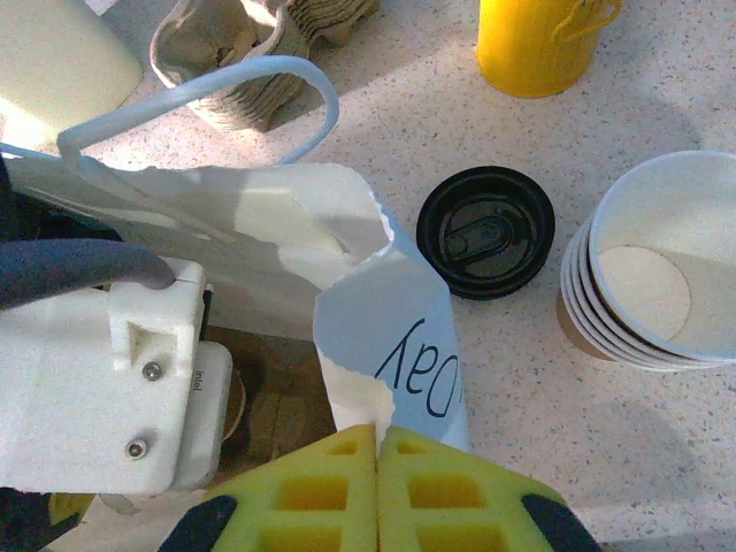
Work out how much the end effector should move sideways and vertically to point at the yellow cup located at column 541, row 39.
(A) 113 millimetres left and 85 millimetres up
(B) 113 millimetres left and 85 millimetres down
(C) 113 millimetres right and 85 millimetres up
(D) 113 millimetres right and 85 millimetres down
C
